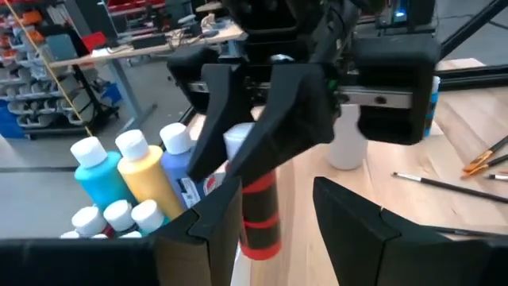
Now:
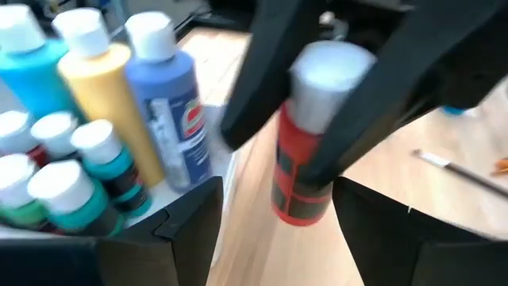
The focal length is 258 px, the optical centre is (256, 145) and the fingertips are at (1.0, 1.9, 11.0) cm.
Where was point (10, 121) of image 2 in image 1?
[87, 214]
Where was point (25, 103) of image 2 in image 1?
[95, 200]
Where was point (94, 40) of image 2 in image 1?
[140, 147]
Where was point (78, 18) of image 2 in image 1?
[131, 136]
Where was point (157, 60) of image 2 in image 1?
[181, 153]
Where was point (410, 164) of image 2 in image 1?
[392, 183]
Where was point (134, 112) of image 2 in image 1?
[170, 190]
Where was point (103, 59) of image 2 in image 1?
[147, 158]
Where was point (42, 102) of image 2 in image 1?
[107, 196]
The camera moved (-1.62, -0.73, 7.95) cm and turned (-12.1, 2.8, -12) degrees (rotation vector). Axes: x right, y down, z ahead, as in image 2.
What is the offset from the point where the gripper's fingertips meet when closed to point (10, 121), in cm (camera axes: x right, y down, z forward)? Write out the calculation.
Same point in image 1: (87, 214)
Lens distortion: small
Corrected for the turn = (87, 214) rotated by (12.1, -2.8, 12) degrees = (67, 122)
Parallax in x = 67 - 10 = 57 px
Pixels from centre = 67 - 256 = -189 px
Depth = (focal length · move right - pixels from centre · move ahead) / parallax = (258 · (-1.62) - (-189) · 7.95) / 57 = (-417.96 - (-1502.55)) / 57 = 1084.59 / 57 = 19.0 cm
Right of the camera ≈ -18.3 cm
Down from the camera ≈ -1.8 cm
Offset = (right, down, depth) - fingertips = (-18.3, -1.8, 19.0) - (1.0, 1.9, 11.0) = (-19.3, -3.7, 8.0) cm
Is that point where the fingertips would close? no
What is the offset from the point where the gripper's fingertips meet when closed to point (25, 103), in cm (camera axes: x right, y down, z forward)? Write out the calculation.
Same point in image 1: (95, 200)
Lens distortion: small
Corrected for the turn = (95, 200) rotated by (12.1, -2.8, 12) degrees = (76, 109)
Parallax in x = 76 - 25 = 51 px
Pixels from centre = 76 - 256 = -180 px
Depth = (focal length · move right - pixels from centre · move ahead) / parallax = (258 · (-1.62) - (-180) · 7.95) / 51 = (-417.96 - (-1431)) / 51 = 1013.04 / 51 = 19.9 cm
Right of the camera ≈ -18.1 cm
Down from the camera ≈ -3.2 cm
Offset = (right, down, depth) - fingertips = (-18.1, -3.2, 19.9) - (1.0, 1.9, 11.0) = (-19.1, -5.1, 8.9) cm
Is that point where the fingertips would close? no
